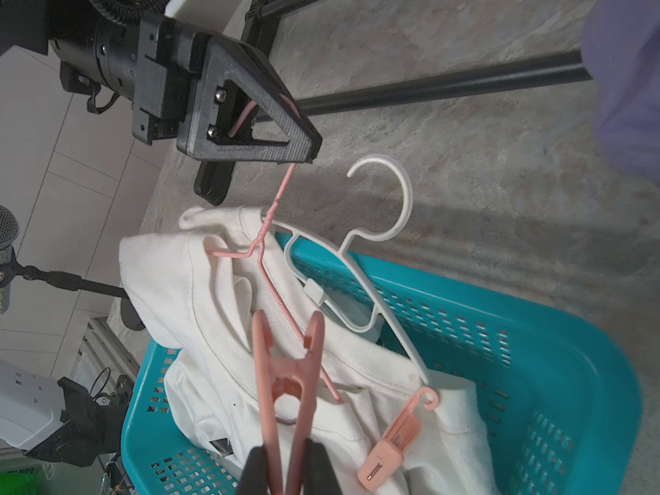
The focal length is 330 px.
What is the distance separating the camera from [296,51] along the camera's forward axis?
1.624 ft

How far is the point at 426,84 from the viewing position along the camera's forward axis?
320mm

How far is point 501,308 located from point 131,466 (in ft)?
1.180

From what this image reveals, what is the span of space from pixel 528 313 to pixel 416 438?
0.326ft

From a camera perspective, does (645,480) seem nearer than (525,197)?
Yes

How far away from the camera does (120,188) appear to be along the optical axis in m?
0.664

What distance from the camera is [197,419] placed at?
0.310 metres

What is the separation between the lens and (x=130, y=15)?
19.3 cm

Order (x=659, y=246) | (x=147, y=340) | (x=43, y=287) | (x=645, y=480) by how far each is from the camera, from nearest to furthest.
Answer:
1. (x=645, y=480)
2. (x=659, y=246)
3. (x=147, y=340)
4. (x=43, y=287)

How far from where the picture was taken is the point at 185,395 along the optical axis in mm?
335

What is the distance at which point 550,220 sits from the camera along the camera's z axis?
0.888 feet

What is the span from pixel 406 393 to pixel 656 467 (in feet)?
0.458

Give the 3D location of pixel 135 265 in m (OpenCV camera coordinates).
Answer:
(-0.202, 0.018, 0.315)

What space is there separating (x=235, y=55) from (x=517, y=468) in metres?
0.291

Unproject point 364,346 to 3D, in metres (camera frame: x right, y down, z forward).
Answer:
(0.022, 0.066, 0.232)

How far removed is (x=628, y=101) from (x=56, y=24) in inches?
14.45

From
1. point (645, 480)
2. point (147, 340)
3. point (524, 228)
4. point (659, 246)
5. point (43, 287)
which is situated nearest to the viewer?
point (645, 480)

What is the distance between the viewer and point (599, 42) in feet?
0.738

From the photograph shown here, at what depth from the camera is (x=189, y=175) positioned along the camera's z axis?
1.910 feet

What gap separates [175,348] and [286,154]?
0.756 ft

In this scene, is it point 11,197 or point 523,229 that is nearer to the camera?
point 523,229

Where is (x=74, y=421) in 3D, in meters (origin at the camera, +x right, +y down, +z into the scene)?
(-0.326, 0.206, 0.363)

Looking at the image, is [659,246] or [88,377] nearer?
[659,246]
